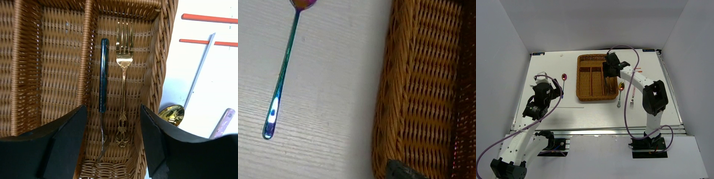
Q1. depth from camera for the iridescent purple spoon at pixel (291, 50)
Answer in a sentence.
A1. From the lens, the iridescent purple spoon at pixel (291, 50) is about 0.374 m away.

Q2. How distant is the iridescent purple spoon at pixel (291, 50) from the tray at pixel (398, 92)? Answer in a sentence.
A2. The real-world distance between the tray at pixel (398, 92) and the iridescent purple spoon at pixel (291, 50) is approximately 0.131 m.

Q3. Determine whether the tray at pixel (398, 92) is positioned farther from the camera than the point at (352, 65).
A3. no

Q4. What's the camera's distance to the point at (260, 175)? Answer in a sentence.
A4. Along the camera's viewing axis, the point at (260, 175) is 0.322 m out.

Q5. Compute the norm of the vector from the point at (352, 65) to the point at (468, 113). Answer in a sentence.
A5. As the crow flies, the point at (352, 65) to the point at (468, 113) is 0.143 m.

